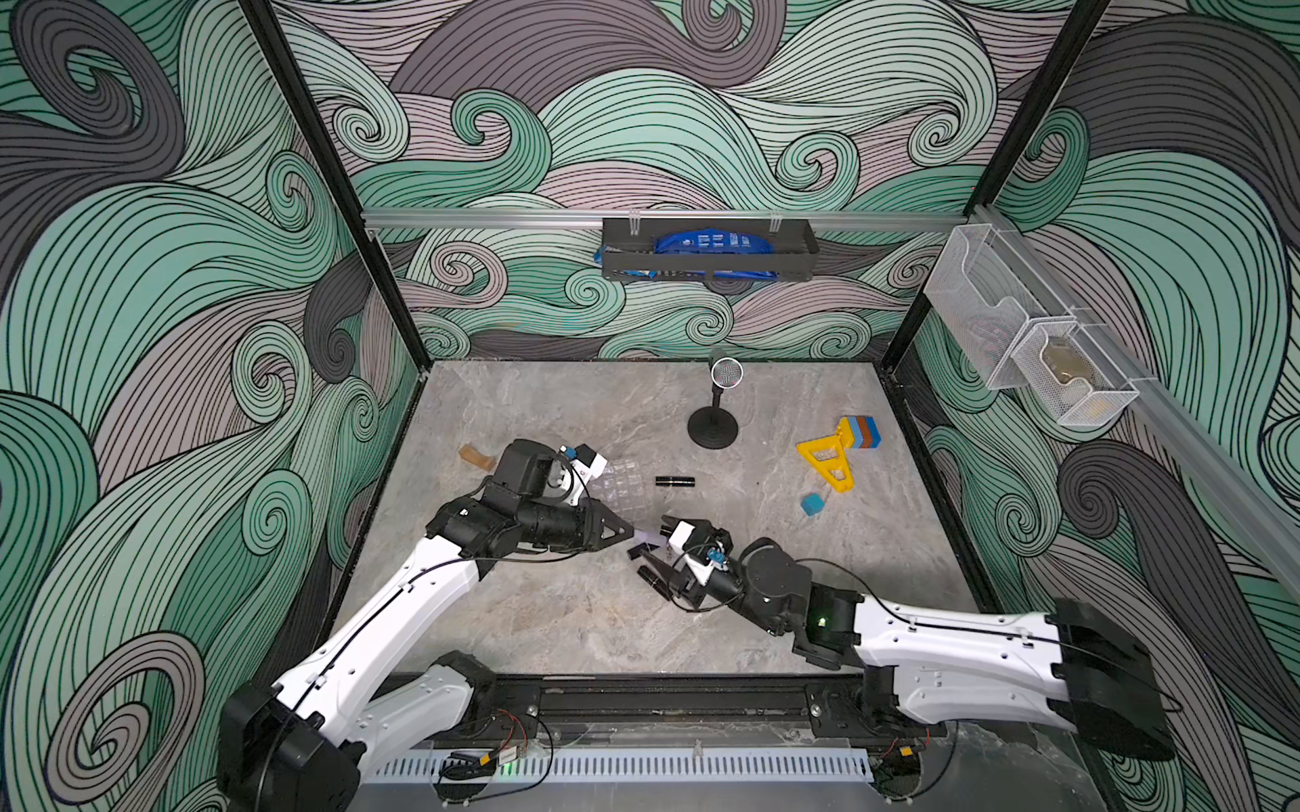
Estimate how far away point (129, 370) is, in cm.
54.7
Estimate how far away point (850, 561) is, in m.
0.91
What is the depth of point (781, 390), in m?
1.18
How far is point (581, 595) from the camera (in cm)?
86.3
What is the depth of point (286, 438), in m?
0.79
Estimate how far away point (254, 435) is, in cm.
72.4
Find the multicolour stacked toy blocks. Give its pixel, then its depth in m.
(864, 432), 1.070 m
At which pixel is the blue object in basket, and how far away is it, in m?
(690, 242), 0.945 m
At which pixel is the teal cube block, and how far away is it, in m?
(812, 505), 0.972 m
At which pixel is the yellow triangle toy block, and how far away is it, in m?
(829, 455), 1.065 m
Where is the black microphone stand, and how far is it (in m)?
(713, 427), 1.092 m
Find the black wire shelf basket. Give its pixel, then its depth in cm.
(640, 250), 95.9 cm
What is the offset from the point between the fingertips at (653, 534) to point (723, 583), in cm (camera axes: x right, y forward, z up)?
8.5, -8.4, -3.9
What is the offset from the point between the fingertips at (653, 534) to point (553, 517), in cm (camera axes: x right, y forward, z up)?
-13.1, -7.1, 4.0
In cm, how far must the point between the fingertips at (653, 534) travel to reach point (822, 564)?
22.9
